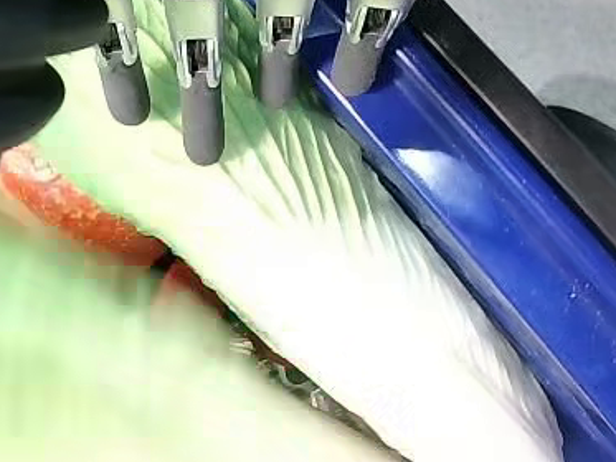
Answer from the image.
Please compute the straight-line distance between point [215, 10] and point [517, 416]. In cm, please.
Just about 16.8 cm.
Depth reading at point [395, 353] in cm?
It's 17.9 cm away.
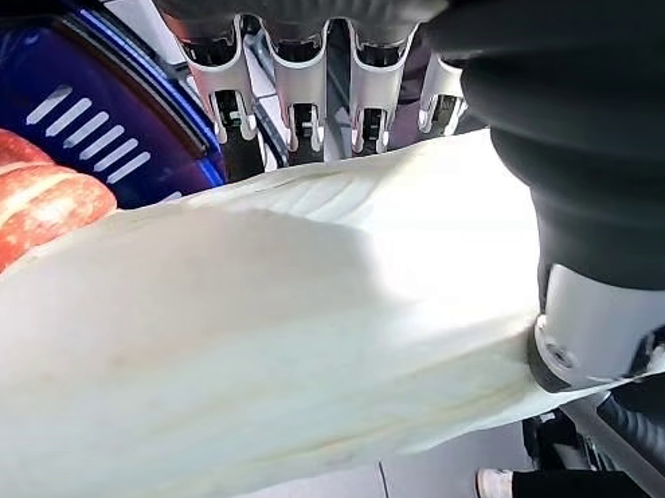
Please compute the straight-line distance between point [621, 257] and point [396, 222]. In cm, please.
Just about 6.6 cm.
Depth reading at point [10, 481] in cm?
It's 10.9 cm away.
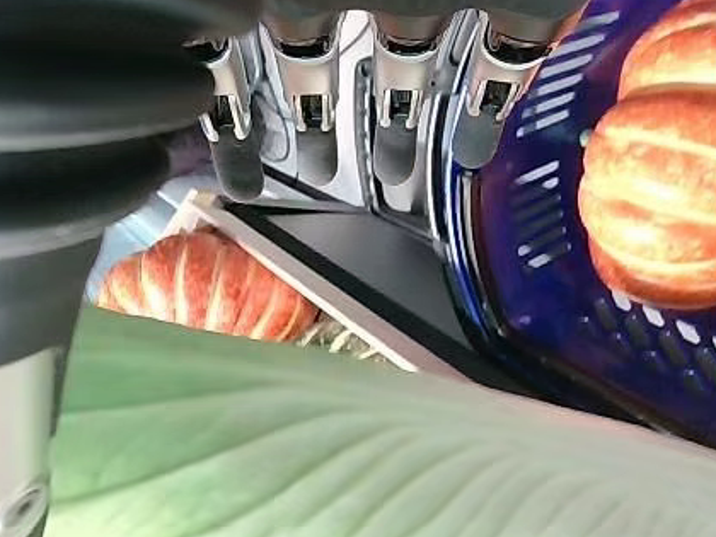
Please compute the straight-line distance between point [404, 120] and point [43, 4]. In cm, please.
Just about 13.3 cm.
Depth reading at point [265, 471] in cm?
It's 9.8 cm away.
